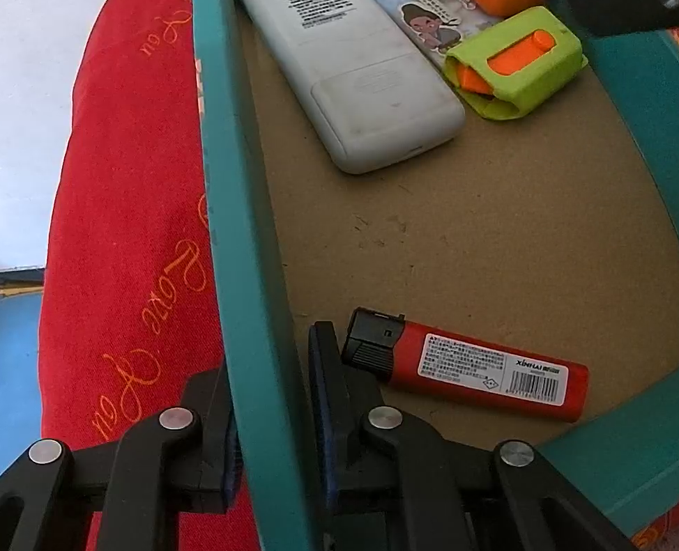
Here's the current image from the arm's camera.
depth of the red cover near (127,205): 15 cm
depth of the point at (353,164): 14 cm
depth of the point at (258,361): 8 cm
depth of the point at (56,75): 33 cm
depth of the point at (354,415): 9 cm
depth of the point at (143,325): 13 cm
